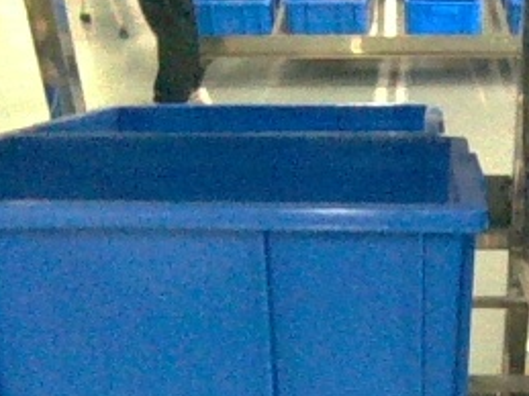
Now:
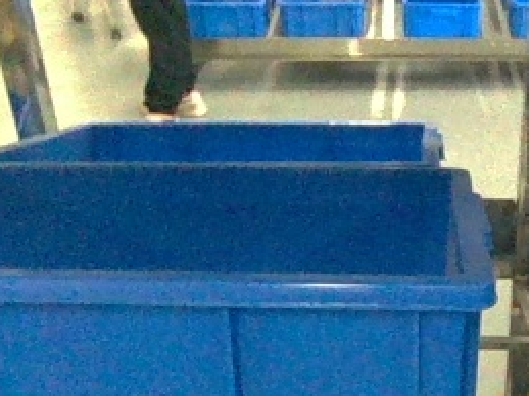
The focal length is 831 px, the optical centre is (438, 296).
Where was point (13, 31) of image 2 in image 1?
[46, 23]
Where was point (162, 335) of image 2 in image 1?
[207, 256]
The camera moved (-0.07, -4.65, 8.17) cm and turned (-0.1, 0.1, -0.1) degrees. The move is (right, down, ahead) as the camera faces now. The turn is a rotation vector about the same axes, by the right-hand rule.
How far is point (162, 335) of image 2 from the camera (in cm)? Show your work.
Same point in image 1: (207, 256)
Lens distortion: small
With the camera's turn undone = (207, 256) rotated by (0.1, -0.1, 0.1) degrees = (205, 254)
Shift in y = 254 − 335 = -81 px
Pixels from centre = 254 − 296 = -42 px
Depth = (focal length × move down − pixels from centre × move ahead) ÷ shift = (831 × (-4.65) − (-42) × 8.17) ÷ (-81) = (-3864.15 − (-343.14)) ÷ (-81) = -3521.01 ÷ (-81) = 43.5 cm
